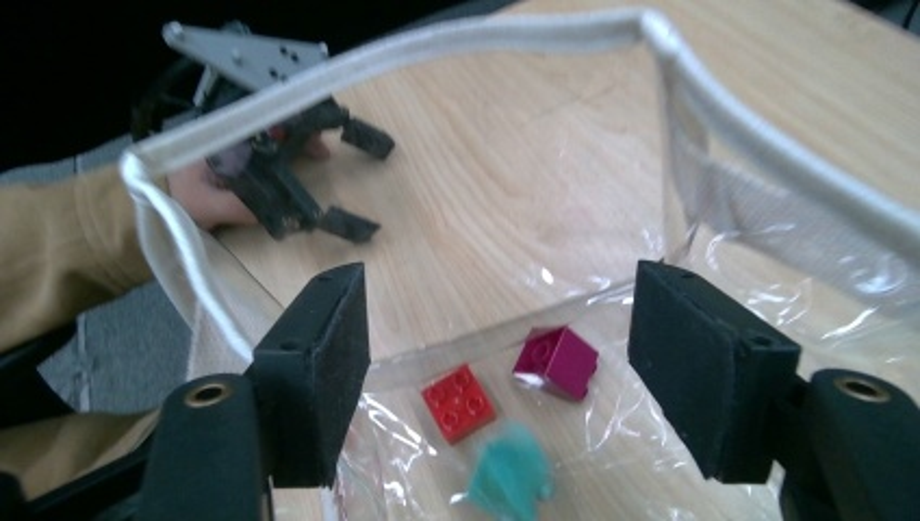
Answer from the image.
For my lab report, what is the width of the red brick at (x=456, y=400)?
31 millimeters.

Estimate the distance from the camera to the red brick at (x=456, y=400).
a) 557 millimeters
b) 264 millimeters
b

